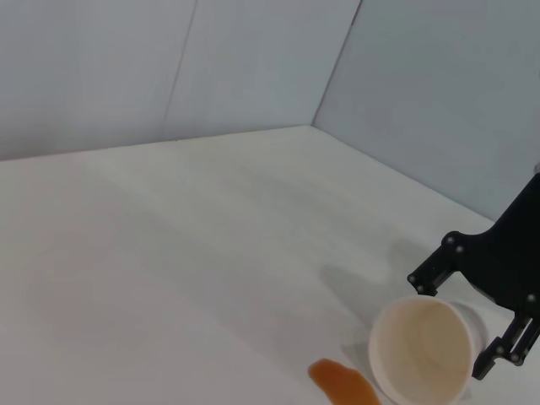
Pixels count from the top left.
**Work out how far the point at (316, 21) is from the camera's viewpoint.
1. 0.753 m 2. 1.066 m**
1. 0.753 m

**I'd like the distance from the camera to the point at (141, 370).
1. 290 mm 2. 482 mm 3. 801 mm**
1. 290 mm

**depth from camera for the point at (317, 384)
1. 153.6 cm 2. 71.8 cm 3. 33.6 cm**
3. 33.6 cm

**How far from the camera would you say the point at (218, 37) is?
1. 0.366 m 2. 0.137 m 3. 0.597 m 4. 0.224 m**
3. 0.597 m

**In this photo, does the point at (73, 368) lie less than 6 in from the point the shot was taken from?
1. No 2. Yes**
1. No

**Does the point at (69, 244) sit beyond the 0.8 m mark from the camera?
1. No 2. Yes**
1. No

